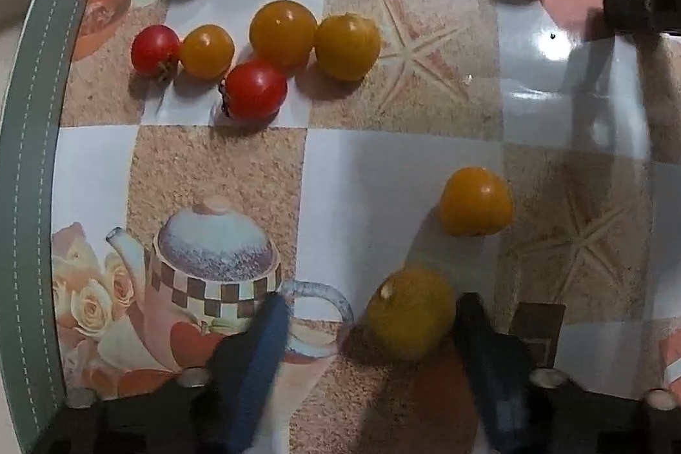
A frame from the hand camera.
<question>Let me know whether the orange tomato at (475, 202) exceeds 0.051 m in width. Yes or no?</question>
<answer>No.</answer>
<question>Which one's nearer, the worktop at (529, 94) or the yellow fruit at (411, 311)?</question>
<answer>The yellow fruit.</answer>
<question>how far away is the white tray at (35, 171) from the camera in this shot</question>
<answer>Approximately 0.114 m.</answer>
